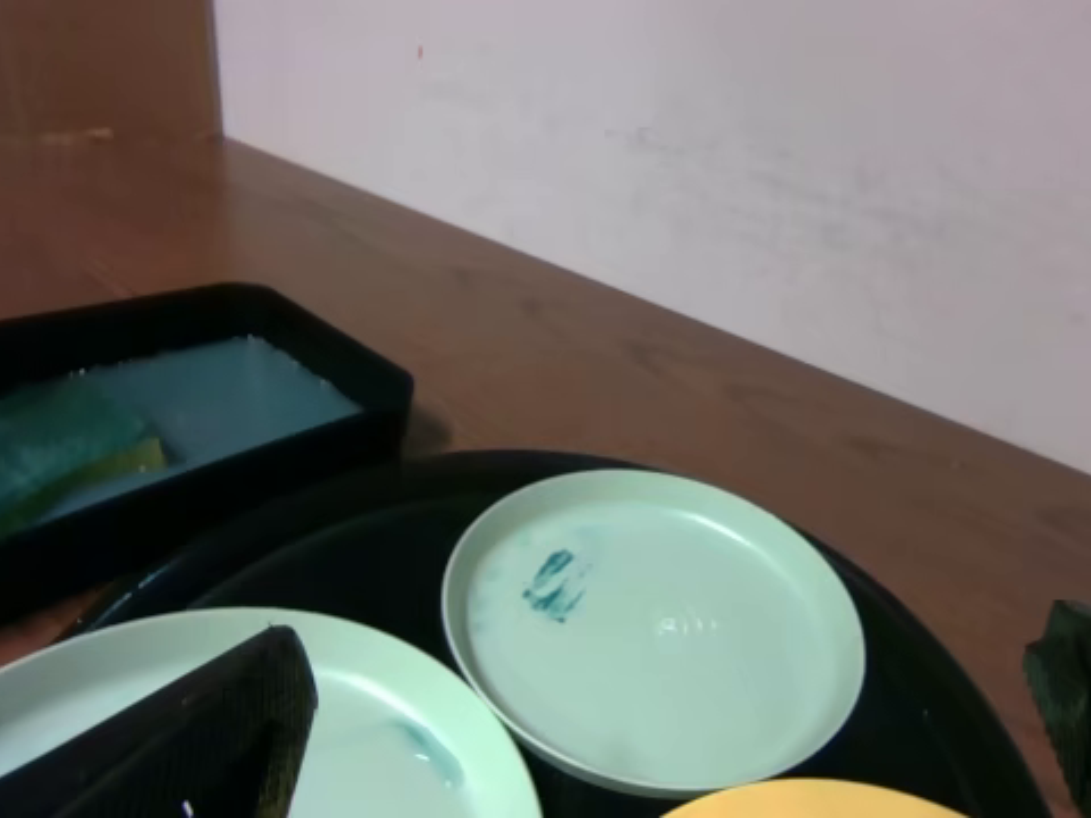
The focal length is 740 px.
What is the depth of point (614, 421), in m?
0.501
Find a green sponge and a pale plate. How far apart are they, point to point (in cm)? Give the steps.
Green sponge: at (55, 439), depth ≈ 35.1 cm
Pale plate: at (651, 623), depth ≈ 33.7 cm
Gap in the image plane ≈ 29.9 cm
Depth gap = 35.1 − 33.7 = 1.4 cm
Straight-line distance = √(gap in the image plane² + depth gap²) = √(29.9² + 1.4²) = 29.9 cm
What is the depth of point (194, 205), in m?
0.702
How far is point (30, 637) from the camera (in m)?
0.279
